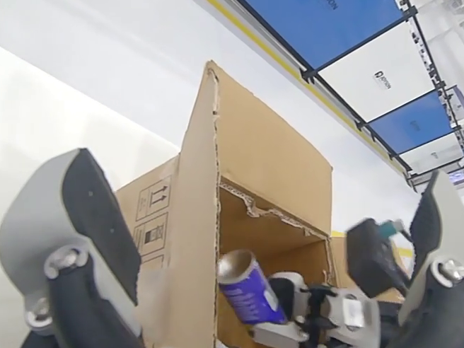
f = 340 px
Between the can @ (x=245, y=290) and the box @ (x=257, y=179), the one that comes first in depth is the can.
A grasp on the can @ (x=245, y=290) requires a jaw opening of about 4.3 cm.
